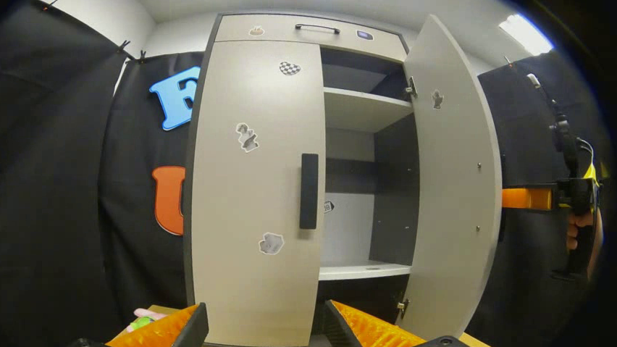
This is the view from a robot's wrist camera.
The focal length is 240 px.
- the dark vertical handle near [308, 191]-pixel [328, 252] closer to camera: The dark vertical handle near [308, 191].
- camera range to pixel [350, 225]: 0.701 metres.
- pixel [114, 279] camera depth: 0.597 metres.
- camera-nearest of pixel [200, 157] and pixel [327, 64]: Pixel [200, 157].
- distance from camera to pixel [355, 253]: 0.695 metres.
